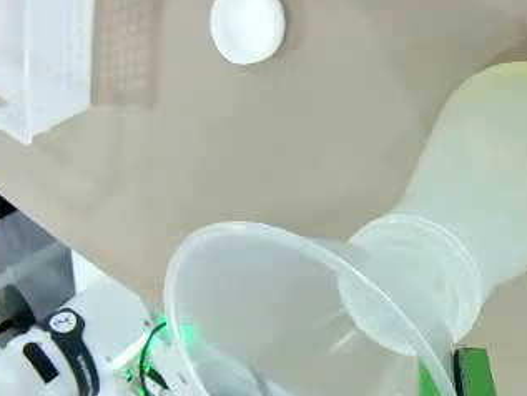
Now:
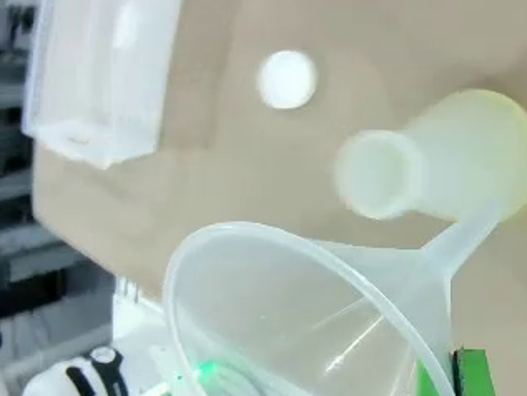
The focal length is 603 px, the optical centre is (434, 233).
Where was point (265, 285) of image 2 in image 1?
moved
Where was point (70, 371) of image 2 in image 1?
[28, 350]
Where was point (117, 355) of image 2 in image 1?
[78, 320]
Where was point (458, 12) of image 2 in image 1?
out of view
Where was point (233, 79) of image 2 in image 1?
[177, 16]
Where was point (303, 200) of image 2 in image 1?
[279, 183]
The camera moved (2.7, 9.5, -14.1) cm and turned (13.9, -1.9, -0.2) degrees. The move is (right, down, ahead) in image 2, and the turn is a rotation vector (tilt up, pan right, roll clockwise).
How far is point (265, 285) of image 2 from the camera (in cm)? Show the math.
Same point in image 1: it moved, so can't triangulate
Depth ≈ 16.9 cm
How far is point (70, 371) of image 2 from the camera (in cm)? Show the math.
Same point in image 1: (28, 350)
Lens distortion: too large to triangulate
Depth ≈ 71.0 cm
